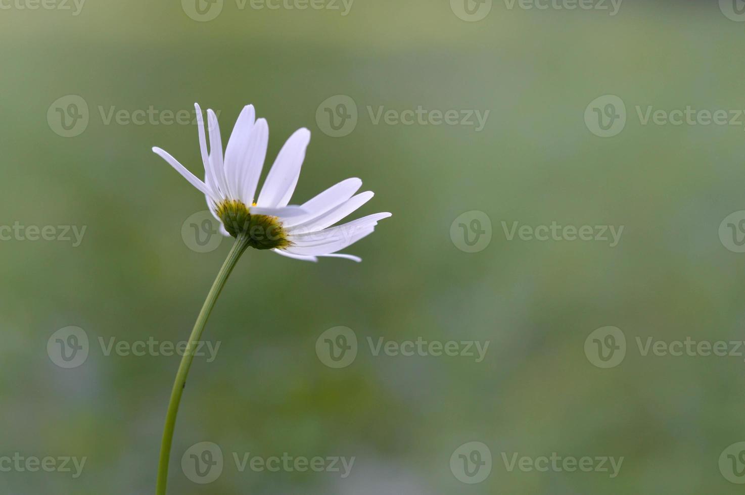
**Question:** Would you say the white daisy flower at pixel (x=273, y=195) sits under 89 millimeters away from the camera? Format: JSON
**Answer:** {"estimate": false}

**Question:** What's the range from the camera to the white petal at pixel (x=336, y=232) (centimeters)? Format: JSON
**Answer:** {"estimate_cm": 16}

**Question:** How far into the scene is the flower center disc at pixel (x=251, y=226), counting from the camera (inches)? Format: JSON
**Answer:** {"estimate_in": 6}

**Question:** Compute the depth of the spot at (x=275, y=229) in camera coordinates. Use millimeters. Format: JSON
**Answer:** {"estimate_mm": 155}

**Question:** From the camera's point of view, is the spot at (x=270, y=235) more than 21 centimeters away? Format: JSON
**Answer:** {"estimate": false}

